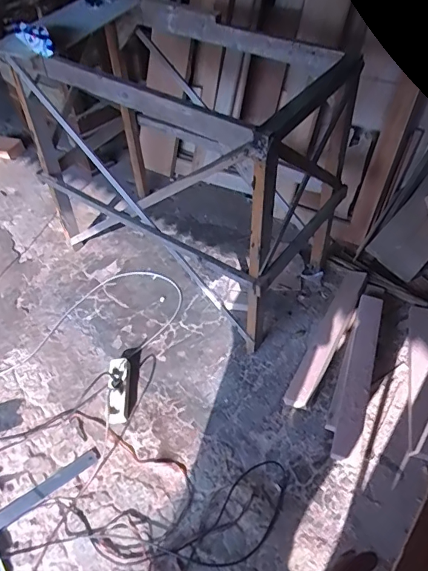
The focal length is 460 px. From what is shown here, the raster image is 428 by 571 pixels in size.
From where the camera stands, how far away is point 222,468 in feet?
4.15

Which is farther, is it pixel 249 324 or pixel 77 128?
pixel 77 128

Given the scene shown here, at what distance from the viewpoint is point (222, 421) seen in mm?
1358

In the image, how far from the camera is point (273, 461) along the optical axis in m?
1.27

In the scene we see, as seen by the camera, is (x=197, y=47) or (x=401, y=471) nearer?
(x=401, y=471)

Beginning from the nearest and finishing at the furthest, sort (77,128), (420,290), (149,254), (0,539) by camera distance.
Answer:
1. (0,539)
2. (420,290)
3. (149,254)
4. (77,128)

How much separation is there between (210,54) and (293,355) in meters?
1.26

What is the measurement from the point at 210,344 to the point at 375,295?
1.964 ft

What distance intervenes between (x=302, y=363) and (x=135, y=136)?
45.60 inches

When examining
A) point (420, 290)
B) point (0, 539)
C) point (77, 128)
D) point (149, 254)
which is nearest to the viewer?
point (0, 539)

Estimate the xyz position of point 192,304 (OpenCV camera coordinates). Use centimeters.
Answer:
(-7.6, 6.8, 165.9)

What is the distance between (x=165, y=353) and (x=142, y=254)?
0.49 metres

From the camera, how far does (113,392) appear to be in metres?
1.40

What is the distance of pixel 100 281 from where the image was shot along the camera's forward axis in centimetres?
176.3

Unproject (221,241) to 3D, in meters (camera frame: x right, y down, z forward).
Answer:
(0.029, -0.174, 1.854)

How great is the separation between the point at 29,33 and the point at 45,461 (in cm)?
117.7

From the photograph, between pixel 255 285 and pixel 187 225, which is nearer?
pixel 255 285

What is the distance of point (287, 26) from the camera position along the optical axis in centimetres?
194.5

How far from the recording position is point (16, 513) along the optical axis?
1219mm

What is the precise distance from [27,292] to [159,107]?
3.190 feet

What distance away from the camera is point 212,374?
1471 mm

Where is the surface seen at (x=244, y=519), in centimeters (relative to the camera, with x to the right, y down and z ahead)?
(8.0, 60.6, 118.1)

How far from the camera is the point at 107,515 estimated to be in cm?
120.2
